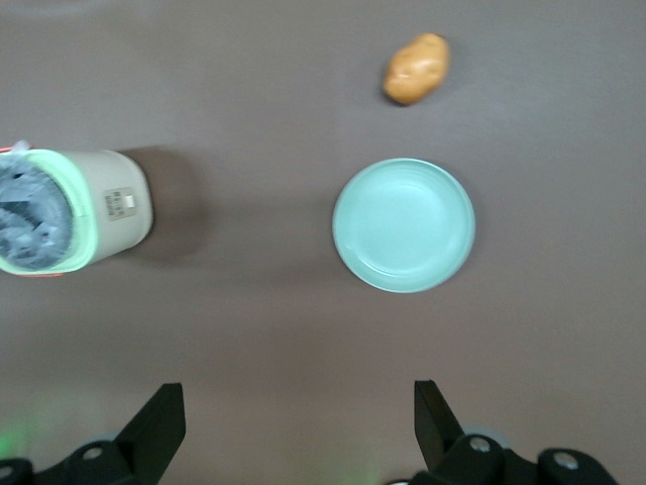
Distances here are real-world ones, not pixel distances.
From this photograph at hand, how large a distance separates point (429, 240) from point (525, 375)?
0.268 metres

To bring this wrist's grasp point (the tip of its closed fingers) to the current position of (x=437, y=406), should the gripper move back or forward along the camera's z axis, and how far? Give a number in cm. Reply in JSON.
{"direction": "back", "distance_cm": 3.9}

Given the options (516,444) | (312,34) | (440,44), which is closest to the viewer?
(440,44)

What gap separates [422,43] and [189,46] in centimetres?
34.0

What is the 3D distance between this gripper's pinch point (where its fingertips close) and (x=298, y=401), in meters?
0.583

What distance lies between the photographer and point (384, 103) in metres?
0.549

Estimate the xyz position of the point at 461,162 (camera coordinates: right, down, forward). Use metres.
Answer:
(0.190, -0.115, 0.550)

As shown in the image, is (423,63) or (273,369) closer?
(423,63)

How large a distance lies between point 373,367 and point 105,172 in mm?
505

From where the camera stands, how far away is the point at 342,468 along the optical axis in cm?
70.9

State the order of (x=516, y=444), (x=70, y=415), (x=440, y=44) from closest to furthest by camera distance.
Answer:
(x=440, y=44), (x=516, y=444), (x=70, y=415)

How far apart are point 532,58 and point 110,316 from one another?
0.797 meters

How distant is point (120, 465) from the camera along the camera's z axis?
90mm

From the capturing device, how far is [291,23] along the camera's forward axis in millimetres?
544

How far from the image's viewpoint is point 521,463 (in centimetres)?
9.6

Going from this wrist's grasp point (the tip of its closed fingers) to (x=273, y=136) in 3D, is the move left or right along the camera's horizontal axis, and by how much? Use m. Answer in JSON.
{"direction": "left", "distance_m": 0.072}

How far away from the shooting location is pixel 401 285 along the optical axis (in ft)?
1.937

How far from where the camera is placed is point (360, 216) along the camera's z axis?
0.582 meters

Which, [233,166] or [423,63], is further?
[233,166]

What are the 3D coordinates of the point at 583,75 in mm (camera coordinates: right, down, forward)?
(333, -218, 500)

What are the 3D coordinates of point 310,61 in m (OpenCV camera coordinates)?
(-0.024, -0.259, 0.552)

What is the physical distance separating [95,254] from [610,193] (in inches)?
27.78

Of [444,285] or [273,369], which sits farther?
[273,369]

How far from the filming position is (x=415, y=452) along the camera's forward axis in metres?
0.674

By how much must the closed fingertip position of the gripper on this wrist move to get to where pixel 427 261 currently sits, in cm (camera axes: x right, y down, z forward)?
(15.9, -2.6, 42.8)

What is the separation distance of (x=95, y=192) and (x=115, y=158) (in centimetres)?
9.2

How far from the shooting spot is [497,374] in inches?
24.24
